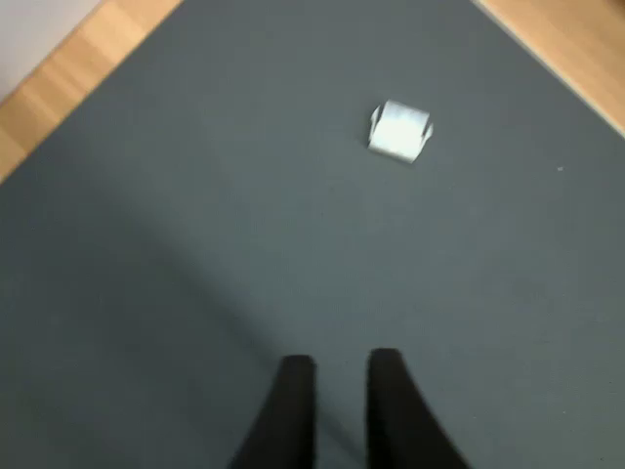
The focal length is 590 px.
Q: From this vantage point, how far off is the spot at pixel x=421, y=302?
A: approximately 30.6 centimetres
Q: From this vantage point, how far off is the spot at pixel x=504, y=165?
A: approximately 30.8 centimetres
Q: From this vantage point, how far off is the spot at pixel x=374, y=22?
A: approximately 31.4 centimetres
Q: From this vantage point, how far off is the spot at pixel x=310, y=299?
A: approximately 30.7 centimetres
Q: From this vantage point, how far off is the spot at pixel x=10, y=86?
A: approximately 31.3 centimetres
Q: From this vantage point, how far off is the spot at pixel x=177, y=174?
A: approximately 31.1 centimetres
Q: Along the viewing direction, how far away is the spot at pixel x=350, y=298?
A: approximately 30.6 centimetres
